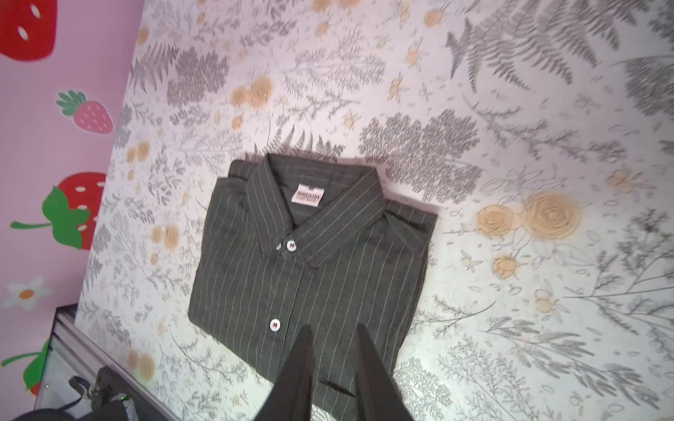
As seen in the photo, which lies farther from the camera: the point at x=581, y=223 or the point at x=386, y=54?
the point at x=386, y=54
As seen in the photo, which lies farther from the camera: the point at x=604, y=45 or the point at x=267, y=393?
the point at x=267, y=393
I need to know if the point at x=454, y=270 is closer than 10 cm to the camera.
no
